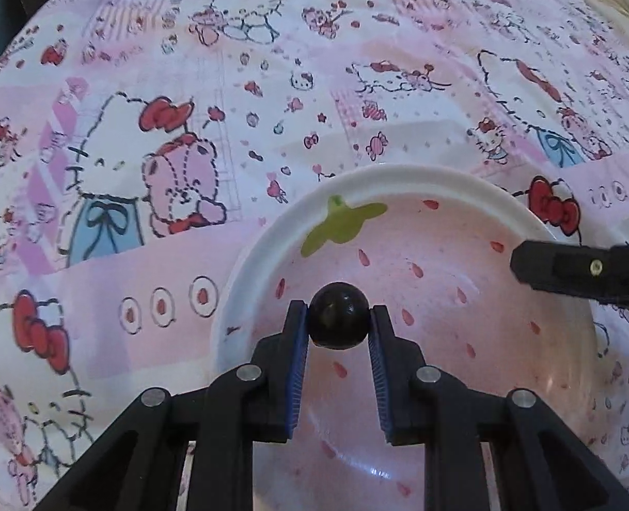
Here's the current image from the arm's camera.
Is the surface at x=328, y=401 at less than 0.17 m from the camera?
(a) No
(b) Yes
b
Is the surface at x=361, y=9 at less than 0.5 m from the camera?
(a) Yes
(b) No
a
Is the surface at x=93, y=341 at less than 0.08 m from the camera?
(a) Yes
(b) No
b
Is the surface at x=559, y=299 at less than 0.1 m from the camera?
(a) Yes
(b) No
b
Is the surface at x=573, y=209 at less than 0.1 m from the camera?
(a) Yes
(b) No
b
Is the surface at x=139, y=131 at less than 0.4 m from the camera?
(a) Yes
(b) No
a
